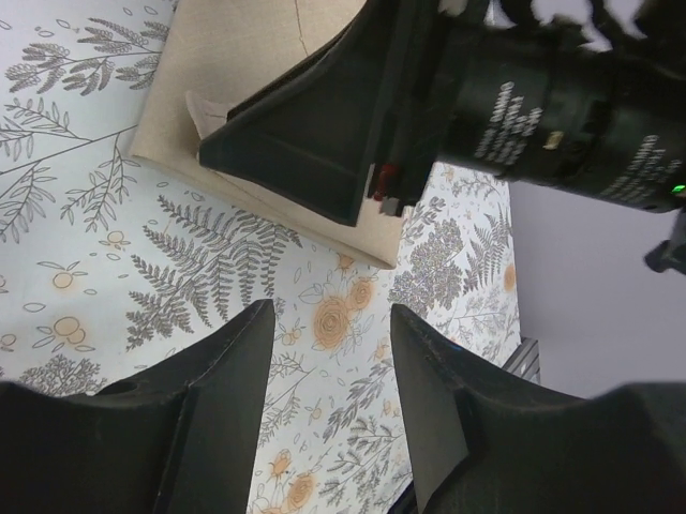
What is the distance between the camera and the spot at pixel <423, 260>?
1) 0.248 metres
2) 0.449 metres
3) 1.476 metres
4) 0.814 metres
2
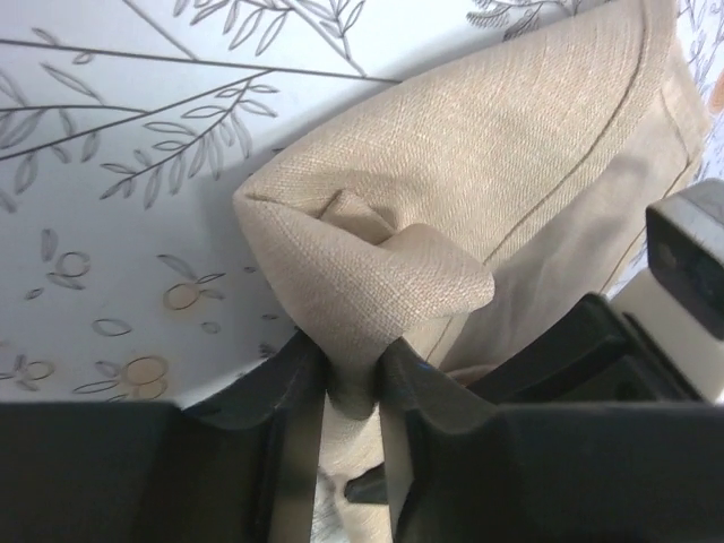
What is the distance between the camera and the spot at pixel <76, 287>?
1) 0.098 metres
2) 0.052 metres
1
